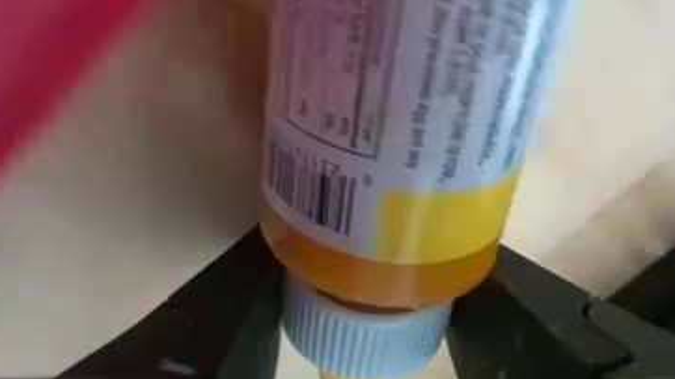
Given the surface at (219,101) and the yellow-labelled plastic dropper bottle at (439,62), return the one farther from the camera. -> the surface at (219,101)
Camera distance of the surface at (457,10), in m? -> approximately 0.062 metres
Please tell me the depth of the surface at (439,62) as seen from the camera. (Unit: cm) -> approximately 6.5 centimetres
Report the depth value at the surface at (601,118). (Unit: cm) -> approximately 11.8 centimetres
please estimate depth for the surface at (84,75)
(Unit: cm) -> approximately 8.5 centimetres
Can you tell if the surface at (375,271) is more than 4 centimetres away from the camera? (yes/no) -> yes
